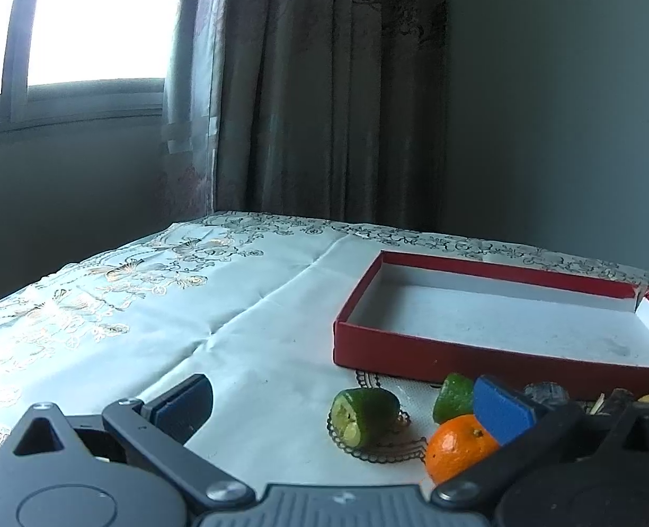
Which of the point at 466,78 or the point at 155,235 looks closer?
the point at 155,235

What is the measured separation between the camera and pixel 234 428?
207 mm

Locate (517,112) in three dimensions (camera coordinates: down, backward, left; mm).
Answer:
(-492, -1086, -607)

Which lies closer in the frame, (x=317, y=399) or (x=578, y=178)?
(x=317, y=399)

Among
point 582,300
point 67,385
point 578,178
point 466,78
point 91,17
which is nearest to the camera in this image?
point 67,385

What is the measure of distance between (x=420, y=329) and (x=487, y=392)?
0.701 ft

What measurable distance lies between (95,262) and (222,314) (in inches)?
9.94

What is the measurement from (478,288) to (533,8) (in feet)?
3.79

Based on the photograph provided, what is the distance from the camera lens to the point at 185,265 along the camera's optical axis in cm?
46.6

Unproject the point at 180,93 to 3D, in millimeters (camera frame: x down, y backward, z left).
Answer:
(-367, -755, 312)

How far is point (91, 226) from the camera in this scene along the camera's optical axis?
0.76 metres

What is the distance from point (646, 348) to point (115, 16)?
1.10 meters

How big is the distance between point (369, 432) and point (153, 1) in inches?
39.24

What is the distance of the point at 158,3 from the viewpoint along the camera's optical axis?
735 millimetres

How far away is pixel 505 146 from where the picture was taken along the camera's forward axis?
3.744ft

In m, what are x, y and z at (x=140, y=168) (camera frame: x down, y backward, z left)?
(-0.215, -0.803, 0.414)

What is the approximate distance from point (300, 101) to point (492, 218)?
75.5 cm

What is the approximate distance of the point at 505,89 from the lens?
1.09 metres

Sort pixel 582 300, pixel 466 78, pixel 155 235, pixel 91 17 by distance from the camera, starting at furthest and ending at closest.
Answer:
pixel 466 78 > pixel 91 17 > pixel 155 235 > pixel 582 300

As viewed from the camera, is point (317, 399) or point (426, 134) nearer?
point (317, 399)

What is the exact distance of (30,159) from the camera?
635mm

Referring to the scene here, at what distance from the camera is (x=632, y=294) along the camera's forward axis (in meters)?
0.35

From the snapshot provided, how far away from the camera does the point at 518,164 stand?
3.693 feet
